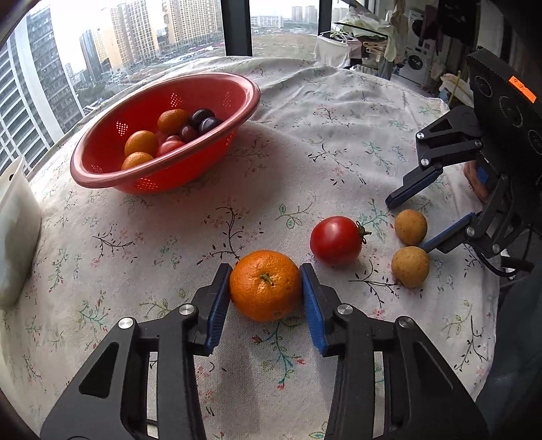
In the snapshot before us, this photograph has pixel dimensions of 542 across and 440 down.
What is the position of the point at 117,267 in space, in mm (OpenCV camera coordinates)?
(-128, 43, 145)

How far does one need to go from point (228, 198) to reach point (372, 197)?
13.4 centimetres

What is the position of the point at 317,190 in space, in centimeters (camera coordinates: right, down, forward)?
(4.8, -2.5, 18.6)

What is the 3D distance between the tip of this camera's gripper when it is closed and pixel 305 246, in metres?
0.04

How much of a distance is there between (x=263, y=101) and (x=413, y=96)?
1.085 ft

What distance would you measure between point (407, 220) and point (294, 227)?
97mm

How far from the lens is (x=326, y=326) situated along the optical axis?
72 mm

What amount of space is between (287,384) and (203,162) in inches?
7.04

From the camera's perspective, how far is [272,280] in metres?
0.11

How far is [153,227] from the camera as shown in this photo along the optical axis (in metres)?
0.17

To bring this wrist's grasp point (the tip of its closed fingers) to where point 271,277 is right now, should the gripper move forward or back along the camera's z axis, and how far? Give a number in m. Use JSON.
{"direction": "back", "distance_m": 0.023}

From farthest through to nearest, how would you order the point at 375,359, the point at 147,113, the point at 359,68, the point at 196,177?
the point at 359,68 → the point at 147,113 → the point at 196,177 → the point at 375,359

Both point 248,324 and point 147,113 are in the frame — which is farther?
point 147,113

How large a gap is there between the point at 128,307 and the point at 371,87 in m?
0.53

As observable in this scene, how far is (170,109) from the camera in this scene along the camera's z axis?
10.04 inches

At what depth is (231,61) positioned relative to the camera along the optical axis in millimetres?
478

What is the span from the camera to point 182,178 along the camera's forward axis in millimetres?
167

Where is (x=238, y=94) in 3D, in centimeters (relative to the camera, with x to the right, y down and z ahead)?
(-3.0, -14.1, 20.8)

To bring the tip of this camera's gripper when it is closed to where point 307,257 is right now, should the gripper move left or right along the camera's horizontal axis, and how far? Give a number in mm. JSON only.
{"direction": "right", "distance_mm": 32}

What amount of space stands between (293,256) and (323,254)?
0.03 m

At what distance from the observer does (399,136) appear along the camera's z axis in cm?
24.7

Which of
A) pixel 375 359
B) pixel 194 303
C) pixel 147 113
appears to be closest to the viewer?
pixel 194 303

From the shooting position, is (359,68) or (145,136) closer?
(145,136)

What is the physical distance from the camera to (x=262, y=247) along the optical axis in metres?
0.16

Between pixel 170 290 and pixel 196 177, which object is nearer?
pixel 170 290

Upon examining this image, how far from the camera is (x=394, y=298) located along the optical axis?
0.13 meters

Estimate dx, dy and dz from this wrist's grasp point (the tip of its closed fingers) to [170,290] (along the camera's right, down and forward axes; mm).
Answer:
(-70, 19, 7)
